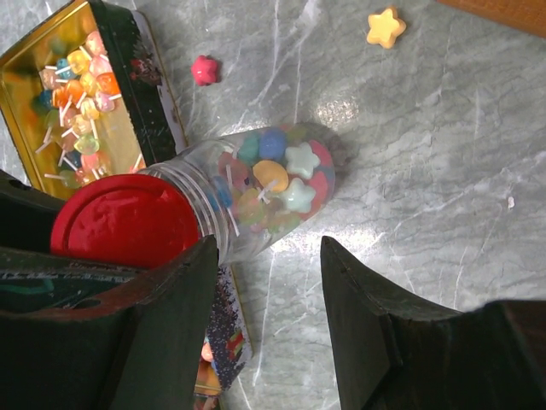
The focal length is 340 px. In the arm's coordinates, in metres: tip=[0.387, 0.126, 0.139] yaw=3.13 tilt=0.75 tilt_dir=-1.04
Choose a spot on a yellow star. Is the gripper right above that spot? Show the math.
Yellow star: pixel (386, 25)
Spot straight below the gripper: (346, 190)
Offset right in the image ~ 0.025 m
Offset up in the image ~ 0.109 m
Image right, in the arm's axes = (cos(yaw), sin(yaw)) = (cos(3.13), sin(3.13)) = (-1.000, 0.012)
Image up, in the arm's axes = (-sin(yaw), cos(yaw)) = (-0.012, -1.000)
Move = offset right * image right + offset up * image up = 0.025 * (-1.000, 0.012) + 0.109 * (-0.012, -1.000) = (-0.026, -0.109) m
Target = tip + move = (0.387, 0.126) + (-0.026, -0.109) = (0.361, 0.017) m
Distance to move = sqrt((-0.026)**2 + (-0.109)**2) = 0.112 m
Lined up (within 0.02 m)? 0.112 >= 0.02, so no
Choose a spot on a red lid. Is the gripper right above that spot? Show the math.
Red lid: pixel (124, 219)
Spot straight below the gripper: (346, 190)
Offset right in the image ~ -0.049 m
Offset up in the image ~ 0.013 m (measured in the arm's xy plane; from this camera angle, the point appears below the landing spot)
Image right, in the arm's axes = (cos(yaw), sin(yaw)) = (cos(3.13), sin(3.13)) = (-1.000, 0.012)
Image up, in the arm's axes = (-sin(yaw), cos(yaw)) = (-0.012, -1.000)
Move = offset right * image right + offset up * image up = -0.049 * (-1.000, 0.012) + 0.013 * (-0.012, -1.000) = (0.049, -0.014) m
Target = tip + move = (0.387, 0.126) + (0.049, -0.014) = (0.436, 0.112) m
Distance to move = sqrt(0.049**2 + (-0.014)**2) = 0.051 m
Lined up (within 0.02 m)? 0.051 >= 0.02, so no
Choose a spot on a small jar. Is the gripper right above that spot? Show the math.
Small jar: pixel (254, 184)
Spot straight below the gripper: (346, 190)
Offset right in the image ~ -0.031 m
Offset up in the image ~ 0.018 m
Image right, in the arm's axes = (cos(yaw), sin(yaw)) = (cos(3.13), sin(3.13)) = (-1.000, 0.012)
Image up, in the arm's axes = (-sin(yaw), cos(yaw)) = (-0.012, -1.000)
Move = offset right * image right + offset up * image up = -0.031 * (-1.000, 0.012) + 0.018 * (-0.012, -1.000) = (0.031, -0.018) m
Target = tip + move = (0.387, 0.126) + (0.031, -0.018) = (0.418, 0.108) m
Distance to move = sqrt(0.031**2 + (-0.018)**2) = 0.036 m
Lined up (within 0.02 m)? 0.036 >= 0.02, so no
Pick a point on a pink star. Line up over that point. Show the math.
Pink star: pixel (206, 67)
Spot straight below the gripper: (346, 190)
Offset right in the image ~ -0.115 m
Offset up in the image ~ 0.094 m
Image right, in the arm's axes = (cos(yaw), sin(yaw)) = (cos(3.13), sin(3.13)) = (-1.000, 0.012)
Image up, in the arm's axes = (-sin(yaw), cos(yaw)) = (-0.012, -1.000)
Move = offset right * image right + offset up * image up = -0.115 * (-1.000, 0.012) + 0.094 * (-0.012, -1.000) = (0.114, -0.095) m
Target = tip + move = (0.387, 0.126) + (0.114, -0.095) = (0.501, 0.031) m
Distance to move = sqrt(0.114**2 + (-0.095)**2) = 0.148 m
Lined up before the move (within 0.02 m)? 0.148 >= 0.02, so no
